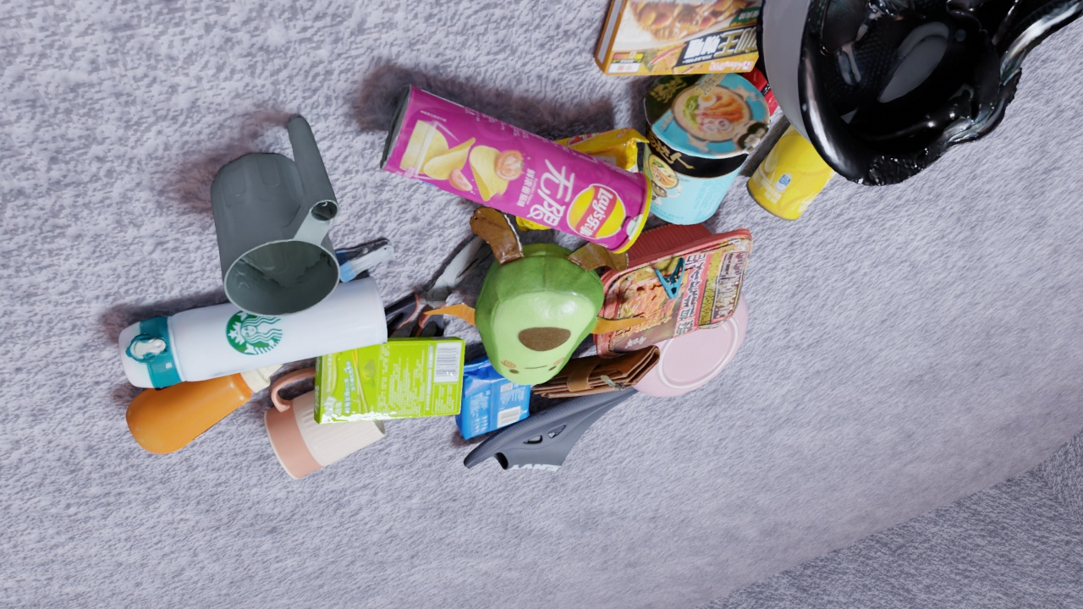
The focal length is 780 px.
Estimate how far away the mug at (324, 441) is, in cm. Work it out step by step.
Endpoints: (285, 470), (382, 422)
Physical size ≈ 11.8 cm
Apparent size = √((382 − 285)² + (470 − 422)²) = 108 px
Distance = focal length × physical size ÷ apparent size = 780 × 11.8 ÷ 108 = 85.2 cm
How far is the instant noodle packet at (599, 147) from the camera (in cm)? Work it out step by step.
Endpoints: (516, 220), (646, 138)
Physical size ≈ 14.1 cm
Apparent size = √((646 − 516)² + (220 − 138)²) = 154 px
Distance = focal length × physical size ÷ apparent size = 780 × 14.1 ÷ 154 = 71.4 cm
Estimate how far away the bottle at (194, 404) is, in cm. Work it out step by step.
Endpoints: (125, 411), (269, 384)
Physical size ≈ 14.4 cm
Apparent size = √((269 − 125)² + (411 − 384)²) = 147 px
Distance = focal length × physical size ÷ apparent size = 780 × 14.4 ÷ 147 = 76.4 cm
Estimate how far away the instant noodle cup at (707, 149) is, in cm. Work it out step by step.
Endpoints: (701, 74), (701, 222)
Physical size ≈ 13.8 cm
Apparent size = 222 − 74 = 148 px
Distance = focal length × physical size ÷ apparent size = 780 × 13.8 ÷ 148 = 72.7 cm
